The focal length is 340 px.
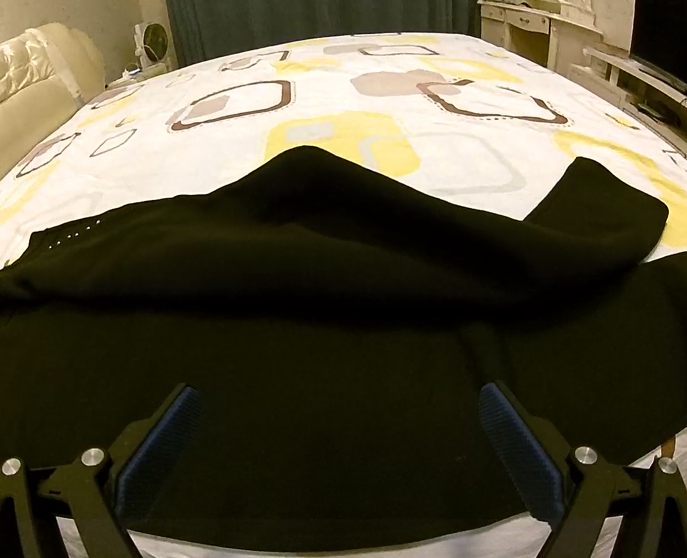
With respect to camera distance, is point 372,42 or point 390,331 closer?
point 390,331

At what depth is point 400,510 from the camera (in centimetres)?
12.3

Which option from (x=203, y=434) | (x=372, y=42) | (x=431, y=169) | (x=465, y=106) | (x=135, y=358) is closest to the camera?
(x=203, y=434)

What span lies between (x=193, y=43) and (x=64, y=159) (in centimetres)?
238.4

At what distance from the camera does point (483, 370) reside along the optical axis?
0.548 feet

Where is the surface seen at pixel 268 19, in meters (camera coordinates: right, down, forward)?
(-0.607, -2.122, 2.094)

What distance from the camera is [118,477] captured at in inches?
2.28

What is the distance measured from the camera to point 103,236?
0.833 ft

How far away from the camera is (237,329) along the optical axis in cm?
20.1

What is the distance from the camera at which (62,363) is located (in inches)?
7.30

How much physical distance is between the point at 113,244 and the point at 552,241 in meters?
0.335

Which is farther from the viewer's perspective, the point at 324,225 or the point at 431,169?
the point at 431,169

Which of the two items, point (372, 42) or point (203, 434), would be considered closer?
point (203, 434)

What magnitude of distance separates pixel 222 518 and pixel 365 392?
0.323 ft

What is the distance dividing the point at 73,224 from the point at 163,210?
0.596ft

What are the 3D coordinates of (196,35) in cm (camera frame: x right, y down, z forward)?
(-123.2, -206.5, 209.6)

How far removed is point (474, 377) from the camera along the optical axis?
166 millimetres

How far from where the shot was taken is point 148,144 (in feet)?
1.603

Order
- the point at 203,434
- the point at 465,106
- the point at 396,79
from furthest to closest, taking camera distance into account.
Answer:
the point at 396,79
the point at 465,106
the point at 203,434

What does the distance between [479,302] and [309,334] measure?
0.331 feet

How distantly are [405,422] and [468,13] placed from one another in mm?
3290

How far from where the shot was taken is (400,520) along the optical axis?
0.119 metres

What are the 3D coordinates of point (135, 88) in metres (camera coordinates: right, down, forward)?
(-0.906, -0.842, 1.097)
